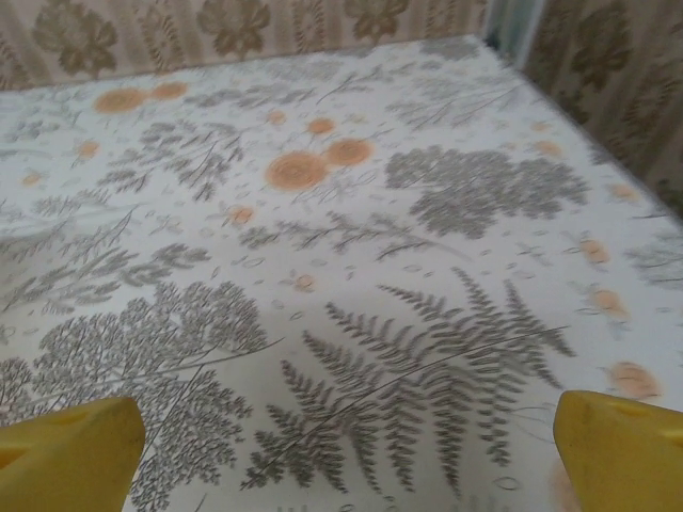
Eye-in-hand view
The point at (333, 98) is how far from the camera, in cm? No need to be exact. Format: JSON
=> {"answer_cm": 35}
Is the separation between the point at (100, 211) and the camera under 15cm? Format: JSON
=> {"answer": false}
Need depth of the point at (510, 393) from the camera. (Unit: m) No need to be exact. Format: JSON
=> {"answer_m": 0.18}
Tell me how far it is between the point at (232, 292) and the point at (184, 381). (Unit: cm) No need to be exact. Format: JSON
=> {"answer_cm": 5}
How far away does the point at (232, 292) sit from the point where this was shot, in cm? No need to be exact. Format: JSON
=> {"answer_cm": 22}
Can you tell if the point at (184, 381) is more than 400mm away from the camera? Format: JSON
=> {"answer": false}
